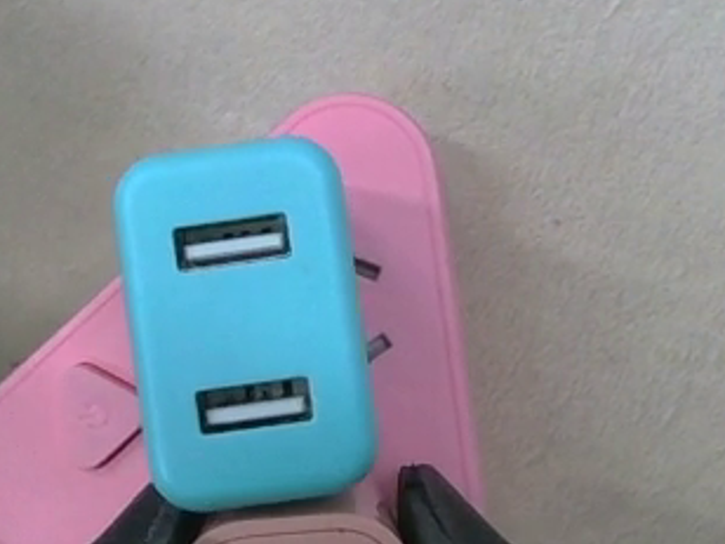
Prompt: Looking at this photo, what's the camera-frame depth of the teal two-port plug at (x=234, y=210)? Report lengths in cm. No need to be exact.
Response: 11

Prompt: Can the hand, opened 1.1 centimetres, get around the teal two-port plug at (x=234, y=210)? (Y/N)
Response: N

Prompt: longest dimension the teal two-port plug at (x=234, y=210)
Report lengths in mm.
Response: 38

